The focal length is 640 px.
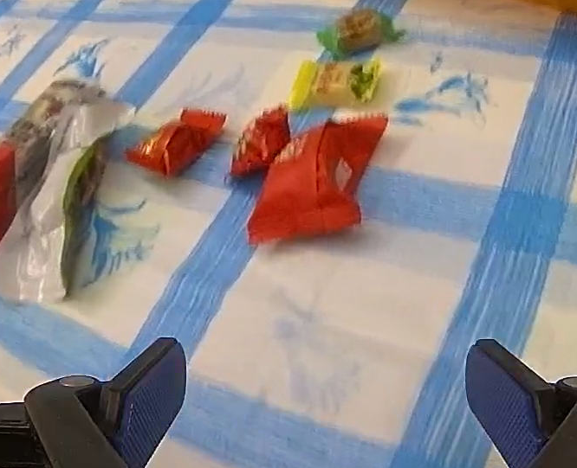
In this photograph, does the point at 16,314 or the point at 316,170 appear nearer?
the point at 316,170

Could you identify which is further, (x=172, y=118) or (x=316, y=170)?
(x=172, y=118)

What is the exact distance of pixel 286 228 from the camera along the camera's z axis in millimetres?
257

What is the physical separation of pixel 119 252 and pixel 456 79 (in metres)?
0.18

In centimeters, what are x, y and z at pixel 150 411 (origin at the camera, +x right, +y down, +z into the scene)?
(-2.5, 3.2, 11.1)

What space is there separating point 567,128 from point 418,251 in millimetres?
88

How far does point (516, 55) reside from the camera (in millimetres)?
294

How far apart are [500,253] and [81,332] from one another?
177 mm

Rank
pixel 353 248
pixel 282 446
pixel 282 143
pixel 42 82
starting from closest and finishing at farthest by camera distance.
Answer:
pixel 282 446 < pixel 353 248 < pixel 282 143 < pixel 42 82

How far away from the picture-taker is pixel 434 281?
0.24 m

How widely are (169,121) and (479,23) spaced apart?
0.550ft

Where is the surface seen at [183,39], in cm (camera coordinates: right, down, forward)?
(-6.6, -12.0, 38.7)

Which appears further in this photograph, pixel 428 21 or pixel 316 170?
pixel 428 21

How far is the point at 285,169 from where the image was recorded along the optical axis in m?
0.26

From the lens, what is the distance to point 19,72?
1.410ft

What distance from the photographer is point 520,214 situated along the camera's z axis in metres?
0.24

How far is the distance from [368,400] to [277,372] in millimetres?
36

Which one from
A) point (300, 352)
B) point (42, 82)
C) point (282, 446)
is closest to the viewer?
point (282, 446)

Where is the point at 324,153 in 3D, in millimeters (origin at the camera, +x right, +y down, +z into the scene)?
(14, -32, 256)

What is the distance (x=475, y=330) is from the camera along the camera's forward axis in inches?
8.64

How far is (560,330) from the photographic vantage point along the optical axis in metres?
0.21

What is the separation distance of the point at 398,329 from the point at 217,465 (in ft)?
0.27

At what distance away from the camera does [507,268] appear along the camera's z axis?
230mm
